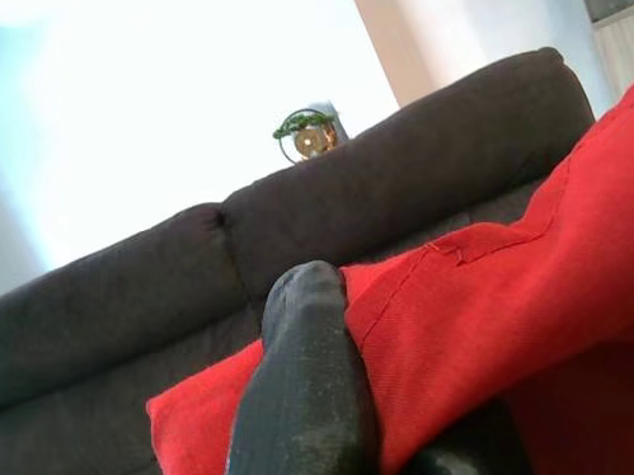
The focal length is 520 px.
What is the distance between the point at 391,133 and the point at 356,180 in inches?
4.12

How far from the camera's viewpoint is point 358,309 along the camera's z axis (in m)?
0.07

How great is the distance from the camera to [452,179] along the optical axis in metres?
0.87

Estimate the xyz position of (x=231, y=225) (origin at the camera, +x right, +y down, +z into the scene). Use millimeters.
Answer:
(-155, -22, 943)

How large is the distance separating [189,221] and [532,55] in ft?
2.25

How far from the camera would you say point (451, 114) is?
0.88 meters

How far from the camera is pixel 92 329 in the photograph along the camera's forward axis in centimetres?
92.4

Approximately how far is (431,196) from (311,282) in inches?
32.65

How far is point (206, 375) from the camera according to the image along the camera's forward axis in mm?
103

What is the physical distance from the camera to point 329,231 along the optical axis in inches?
35.12

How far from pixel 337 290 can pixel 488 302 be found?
0.069ft

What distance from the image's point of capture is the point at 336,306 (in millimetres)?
67

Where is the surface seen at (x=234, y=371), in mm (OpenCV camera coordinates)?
(-16, 26, 98)

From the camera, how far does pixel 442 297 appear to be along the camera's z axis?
61mm

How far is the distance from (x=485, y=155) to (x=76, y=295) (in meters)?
0.76

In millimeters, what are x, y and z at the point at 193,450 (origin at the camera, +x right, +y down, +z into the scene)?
(-21, 37, 87)

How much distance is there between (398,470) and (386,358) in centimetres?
1.2

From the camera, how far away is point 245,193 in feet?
3.13
